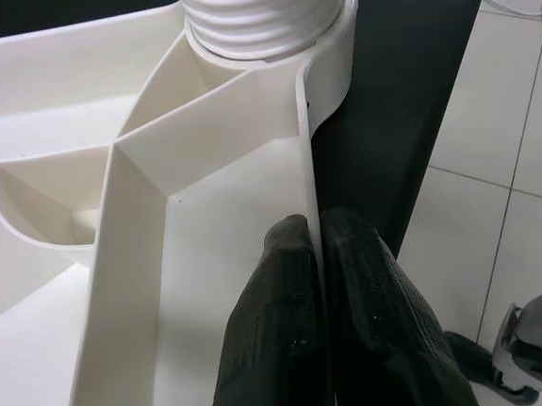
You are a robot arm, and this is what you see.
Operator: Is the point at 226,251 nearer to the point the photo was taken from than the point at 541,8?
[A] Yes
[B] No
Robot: [A] Yes
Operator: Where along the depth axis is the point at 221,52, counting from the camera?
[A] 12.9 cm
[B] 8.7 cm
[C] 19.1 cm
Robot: [A] 12.9 cm
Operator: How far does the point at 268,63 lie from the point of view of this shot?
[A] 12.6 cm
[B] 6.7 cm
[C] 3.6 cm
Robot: [A] 12.6 cm
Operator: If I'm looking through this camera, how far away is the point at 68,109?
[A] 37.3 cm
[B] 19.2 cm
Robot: [B] 19.2 cm
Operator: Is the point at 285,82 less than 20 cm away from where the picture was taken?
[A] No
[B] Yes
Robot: [B] Yes
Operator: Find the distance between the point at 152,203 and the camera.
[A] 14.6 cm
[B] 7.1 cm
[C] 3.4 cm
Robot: [A] 14.6 cm
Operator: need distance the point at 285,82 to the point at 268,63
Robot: 0.9 cm
